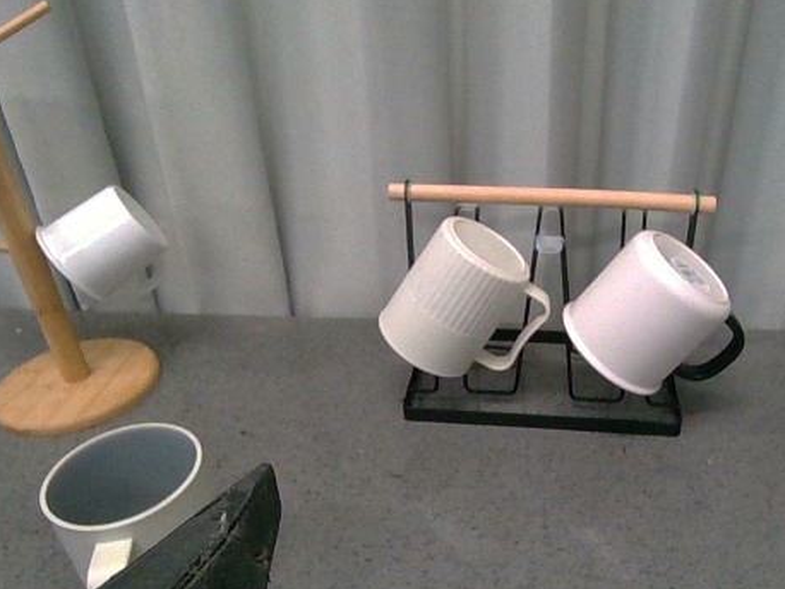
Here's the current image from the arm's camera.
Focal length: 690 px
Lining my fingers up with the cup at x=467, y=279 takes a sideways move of 0.025 metres to the left.
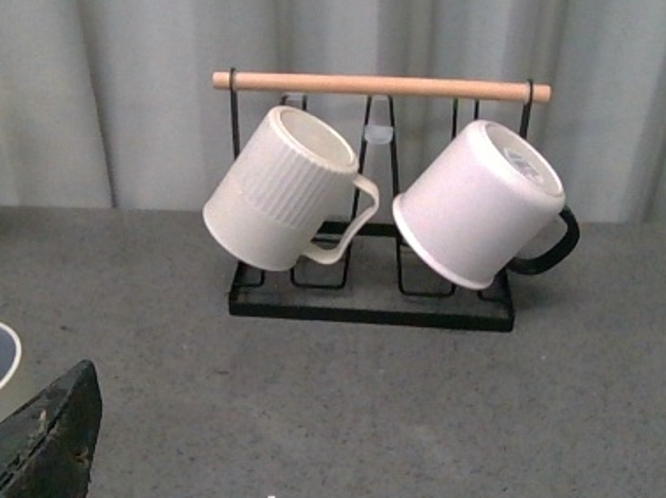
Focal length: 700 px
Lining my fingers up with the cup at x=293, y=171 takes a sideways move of 0.025 metres to the left.
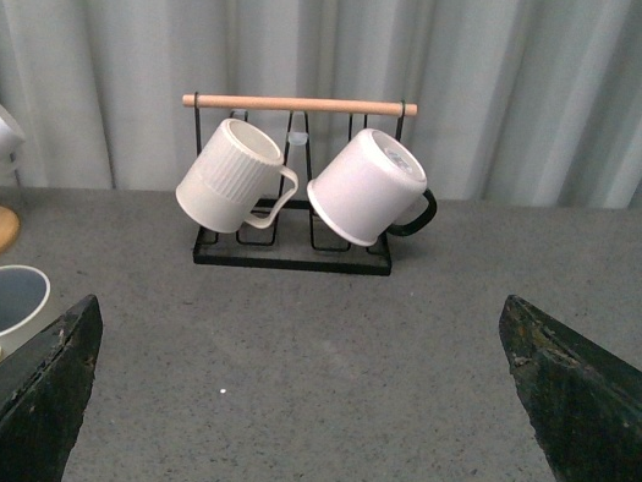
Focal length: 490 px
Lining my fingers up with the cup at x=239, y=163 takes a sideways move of 0.021 metres to the left.
